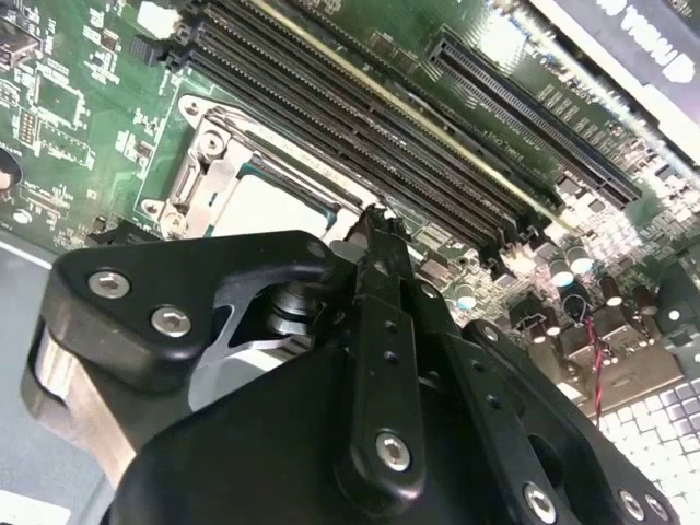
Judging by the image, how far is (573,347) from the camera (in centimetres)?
20.0

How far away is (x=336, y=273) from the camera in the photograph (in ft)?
0.38

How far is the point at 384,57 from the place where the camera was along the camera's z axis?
139 mm

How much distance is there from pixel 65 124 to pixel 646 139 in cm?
19.3

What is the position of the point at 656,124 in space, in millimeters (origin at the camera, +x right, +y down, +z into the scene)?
(55, -24, 77)

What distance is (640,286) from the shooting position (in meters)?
0.19

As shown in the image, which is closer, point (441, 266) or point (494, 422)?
point (494, 422)

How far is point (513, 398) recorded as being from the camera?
3.90 inches

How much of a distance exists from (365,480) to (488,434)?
0.03 meters

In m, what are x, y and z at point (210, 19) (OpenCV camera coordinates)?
(-0.043, -0.076, 0.136)

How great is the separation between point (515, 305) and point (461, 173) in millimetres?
79

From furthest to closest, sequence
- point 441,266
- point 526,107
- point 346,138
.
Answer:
point 441,266
point 346,138
point 526,107

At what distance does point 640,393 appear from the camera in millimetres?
180

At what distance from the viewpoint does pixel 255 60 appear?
0.461 feet

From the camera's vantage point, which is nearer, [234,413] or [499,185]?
[234,413]

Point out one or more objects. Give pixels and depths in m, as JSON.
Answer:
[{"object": "cpu", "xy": [267, 206], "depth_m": 0.174}]

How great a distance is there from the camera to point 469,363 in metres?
0.09

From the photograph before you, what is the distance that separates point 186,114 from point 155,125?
0.02m
